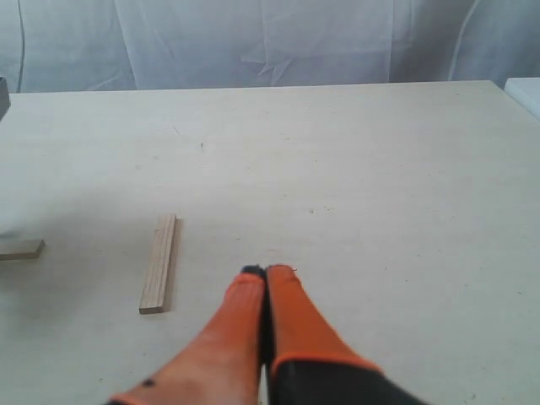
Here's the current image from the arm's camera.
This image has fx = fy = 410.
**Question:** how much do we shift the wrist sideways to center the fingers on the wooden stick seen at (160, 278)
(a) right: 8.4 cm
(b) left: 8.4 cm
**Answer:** (b)

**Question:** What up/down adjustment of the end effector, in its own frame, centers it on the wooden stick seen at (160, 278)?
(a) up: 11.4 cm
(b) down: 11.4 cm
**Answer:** (b)

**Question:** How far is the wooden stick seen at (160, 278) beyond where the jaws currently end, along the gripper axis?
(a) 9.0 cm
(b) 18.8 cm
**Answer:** (b)

